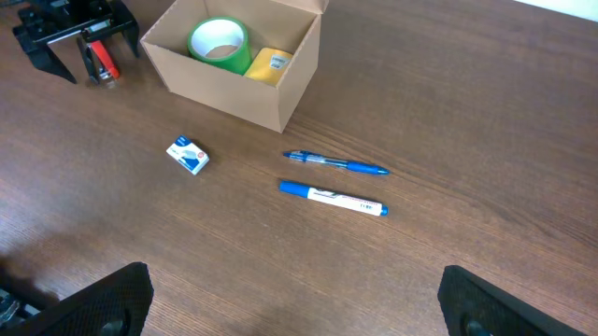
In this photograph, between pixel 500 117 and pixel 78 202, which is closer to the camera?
pixel 78 202

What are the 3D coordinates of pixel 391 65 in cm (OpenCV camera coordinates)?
(15.4, -16.3, 48.7)

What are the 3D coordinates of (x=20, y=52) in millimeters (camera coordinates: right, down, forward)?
(-466, -193, 508)

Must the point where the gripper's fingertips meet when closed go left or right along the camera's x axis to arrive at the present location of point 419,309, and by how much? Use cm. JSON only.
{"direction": "right", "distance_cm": 13.9}

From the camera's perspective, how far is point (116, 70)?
473 millimetres

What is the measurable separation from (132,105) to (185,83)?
106 mm

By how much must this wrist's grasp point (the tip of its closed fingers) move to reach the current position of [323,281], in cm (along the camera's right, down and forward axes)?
(3.2, 10.0, 26.1)

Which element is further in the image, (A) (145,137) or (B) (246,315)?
(A) (145,137)

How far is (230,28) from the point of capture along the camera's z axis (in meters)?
0.466

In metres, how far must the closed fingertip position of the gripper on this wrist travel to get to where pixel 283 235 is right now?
0.288

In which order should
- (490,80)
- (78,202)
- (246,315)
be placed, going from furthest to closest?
1. (490,80)
2. (78,202)
3. (246,315)

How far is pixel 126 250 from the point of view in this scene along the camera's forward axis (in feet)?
1.223

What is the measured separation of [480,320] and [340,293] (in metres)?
0.296

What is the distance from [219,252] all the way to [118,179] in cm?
17.7

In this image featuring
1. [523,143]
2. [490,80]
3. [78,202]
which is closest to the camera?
[78,202]

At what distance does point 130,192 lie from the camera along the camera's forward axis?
404 millimetres

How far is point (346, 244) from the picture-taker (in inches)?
14.70

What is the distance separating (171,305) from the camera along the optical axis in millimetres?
347

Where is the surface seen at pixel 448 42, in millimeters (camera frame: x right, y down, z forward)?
(257, -210, 507)

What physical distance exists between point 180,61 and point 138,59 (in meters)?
0.181

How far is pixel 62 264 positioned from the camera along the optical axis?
1.204ft

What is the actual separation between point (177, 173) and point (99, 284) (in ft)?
1.177

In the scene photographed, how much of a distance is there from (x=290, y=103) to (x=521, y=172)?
33.0 centimetres

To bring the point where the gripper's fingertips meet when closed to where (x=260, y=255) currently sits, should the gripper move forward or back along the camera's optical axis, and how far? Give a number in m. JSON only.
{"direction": "forward", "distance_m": 0.274}

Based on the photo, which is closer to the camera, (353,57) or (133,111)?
(133,111)

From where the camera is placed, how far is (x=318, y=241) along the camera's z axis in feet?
1.230

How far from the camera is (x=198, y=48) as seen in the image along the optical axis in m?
0.471
